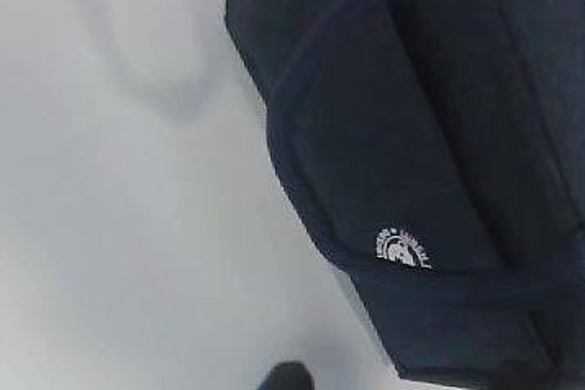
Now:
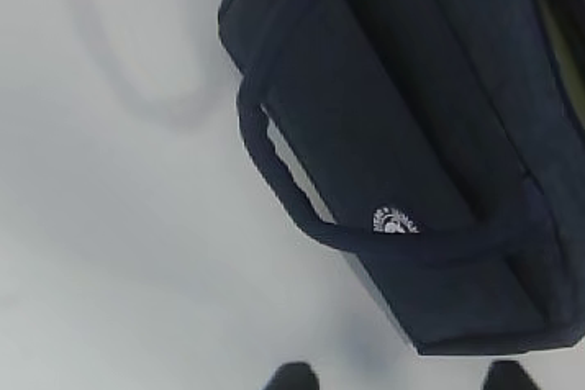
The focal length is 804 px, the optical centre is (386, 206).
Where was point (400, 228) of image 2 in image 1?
[407, 252]
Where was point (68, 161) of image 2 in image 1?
[45, 138]
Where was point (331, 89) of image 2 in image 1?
[359, 101]
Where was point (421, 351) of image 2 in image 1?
[403, 375]
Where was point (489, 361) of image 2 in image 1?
[465, 388]
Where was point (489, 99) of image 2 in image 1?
[547, 142]
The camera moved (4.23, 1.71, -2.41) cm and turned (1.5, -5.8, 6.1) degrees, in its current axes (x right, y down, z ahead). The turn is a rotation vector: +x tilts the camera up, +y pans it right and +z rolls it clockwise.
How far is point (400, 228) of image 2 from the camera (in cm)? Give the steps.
Match in image 1: (407, 252)
Lens distortion: small
Corrected for the turn = (407, 252) rotated by (-1.5, 5.8, -6.1) degrees = (495, 267)
Parallax in x = 495 - 400 = 95 px
Pixels from centre = 495 - 386 = 109 px
Depth = (focal length · move right - pixels from centre · move ahead) / parallax = (804 · 4.23 - 109 · (-2.41)) / 95 = (3400.92 - (-262.69)) / 95 = 3663.61 / 95 = 38.6 cm
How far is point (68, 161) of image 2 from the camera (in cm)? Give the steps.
Match in image 1: (45, 138)
Lens distortion: small
Corrected for the turn = (45, 138) rotated by (-1.5, 5.8, -6.1) degrees = (134, 192)
Parallax in x = 134 - 68 = 66 px
Pixels from centre = 134 - 386 = -252 px
Depth = (focal length · move right - pixels from centre · move ahead) / parallax = (804 · 4.23 - (-252) · (-2.41)) / 66 = (3400.92 - 607.32) / 66 = 2793.6 / 66 = 42.3 cm
